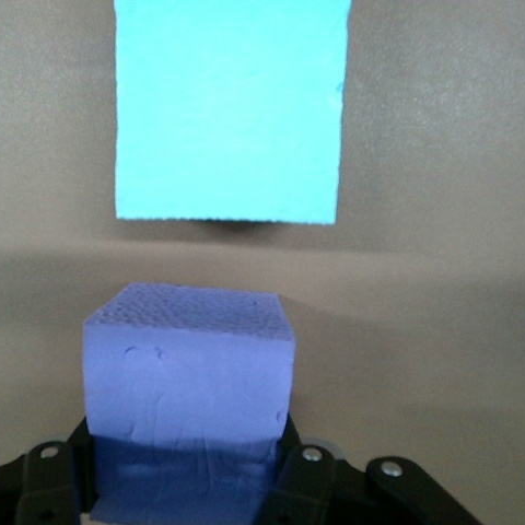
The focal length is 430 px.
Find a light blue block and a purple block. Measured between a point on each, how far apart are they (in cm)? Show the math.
Light blue block: at (231, 108), depth ≈ 10.6 cm
Purple block: at (188, 366), depth ≈ 11.2 cm
Gap in the image plane ≈ 6.7 cm
Depth gap = 11.2 − 10.6 = 0.6 cm
Distance = √(gap in the image plane² + depth gap²) = √(6.7² + 0.6²) = 6.7 cm
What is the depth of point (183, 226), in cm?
16.9
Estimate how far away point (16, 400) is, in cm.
18.8
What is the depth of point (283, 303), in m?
0.171
